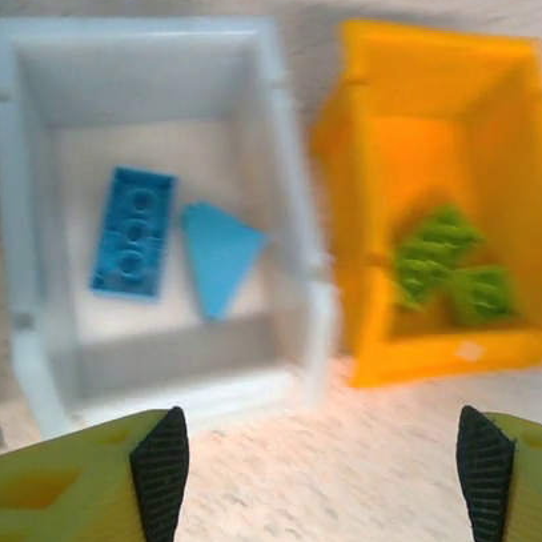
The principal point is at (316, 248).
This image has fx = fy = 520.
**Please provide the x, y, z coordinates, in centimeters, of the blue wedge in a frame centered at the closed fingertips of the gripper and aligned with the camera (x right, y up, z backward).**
(-4.9, 2.9, -15.7)

